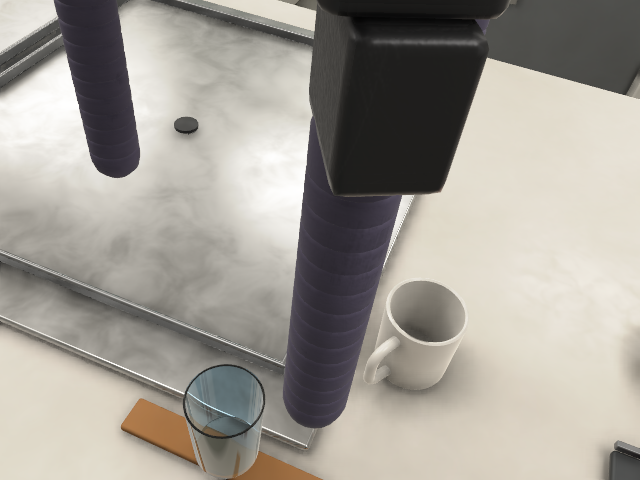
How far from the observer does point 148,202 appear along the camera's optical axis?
0.774 meters

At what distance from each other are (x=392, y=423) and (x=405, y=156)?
1.871ft

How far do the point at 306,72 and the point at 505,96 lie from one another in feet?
1.161

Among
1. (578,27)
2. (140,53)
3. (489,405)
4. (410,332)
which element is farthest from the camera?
(578,27)

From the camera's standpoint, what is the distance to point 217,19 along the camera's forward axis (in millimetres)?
1120

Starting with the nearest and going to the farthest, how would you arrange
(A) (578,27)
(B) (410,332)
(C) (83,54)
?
(C) (83,54), (B) (410,332), (A) (578,27)

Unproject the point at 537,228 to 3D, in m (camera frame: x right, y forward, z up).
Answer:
(0.302, 0.825, 0.016)

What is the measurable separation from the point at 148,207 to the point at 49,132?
21.7cm

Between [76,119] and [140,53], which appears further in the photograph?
[140,53]

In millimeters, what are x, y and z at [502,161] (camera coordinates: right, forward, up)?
(283, 922, 122)

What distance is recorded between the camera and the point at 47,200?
760 millimetres

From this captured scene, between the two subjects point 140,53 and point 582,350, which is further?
point 140,53

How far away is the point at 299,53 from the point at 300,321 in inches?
39.55

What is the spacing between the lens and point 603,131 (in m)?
1.003

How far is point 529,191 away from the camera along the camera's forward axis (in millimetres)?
878

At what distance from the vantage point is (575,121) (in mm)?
1016

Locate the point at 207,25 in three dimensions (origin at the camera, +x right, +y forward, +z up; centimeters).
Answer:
(-20.9, 110.1, 39.8)

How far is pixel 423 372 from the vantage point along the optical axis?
23.77 inches

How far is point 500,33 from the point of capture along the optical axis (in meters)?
2.712

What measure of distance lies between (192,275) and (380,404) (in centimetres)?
26.2

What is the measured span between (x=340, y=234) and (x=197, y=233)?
665 mm

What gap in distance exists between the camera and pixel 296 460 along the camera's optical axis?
22.53 inches

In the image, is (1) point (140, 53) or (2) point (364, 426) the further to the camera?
(1) point (140, 53)
